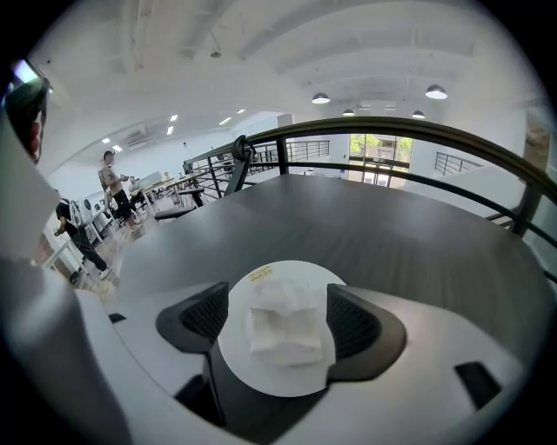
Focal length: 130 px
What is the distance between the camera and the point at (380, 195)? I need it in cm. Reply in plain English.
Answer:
Looking through the camera, the point at (380, 195) is about 39.8 cm away.
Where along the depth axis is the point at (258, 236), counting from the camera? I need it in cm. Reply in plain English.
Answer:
From the viewpoint of this photo, the point at (258, 236) is 29.0 cm away.
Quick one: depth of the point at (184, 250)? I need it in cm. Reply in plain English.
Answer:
The distance between the lens and the point at (184, 250) is 27.3 cm.
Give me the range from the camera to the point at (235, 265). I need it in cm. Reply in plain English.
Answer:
The z-distance from the camera to the point at (235, 265) is 22.5 cm.
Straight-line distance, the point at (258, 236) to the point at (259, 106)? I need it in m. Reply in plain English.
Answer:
Measured in 3D, the distance from the point at (258, 236) to the point at (259, 106) is 5.164 m.
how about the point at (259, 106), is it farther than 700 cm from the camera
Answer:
no
